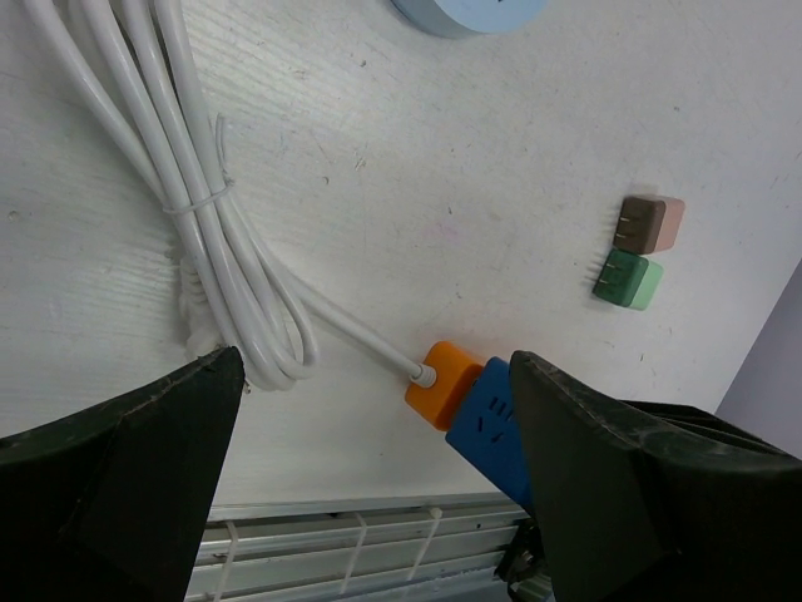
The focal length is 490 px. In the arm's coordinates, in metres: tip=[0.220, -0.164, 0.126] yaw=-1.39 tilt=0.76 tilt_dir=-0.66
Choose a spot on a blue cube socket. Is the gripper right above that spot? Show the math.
Blue cube socket: at (485, 433)
Going straight down, the gripper lands at: (275, 285)
Gap right in the picture ≈ 0.104 m
Gap up in the picture ≈ -0.104 m
Picture right, in the arm's axes = (cos(yaw), sin(yaw)) = (cos(-1.39), sin(-1.39)) = (0.180, -0.984)
Picture up, in the arm's axes = (-sin(yaw), cos(yaw)) = (0.984, 0.180)
Move = gap right · picture right + gap up · picture up = 0.104 · (0.180, -0.984) + (-0.104) · (0.984, 0.180) = (-0.084, -0.121) m
Target = tip + move = (0.220, -0.164) + (-0.084, -0.121) = (0.136, -0.285) m
Distance to move = √((-0.084)² + (-0.121)²) = 0.147 m
Lined up (within 0.02 m)? 0.147 ≥ 0.02, so no
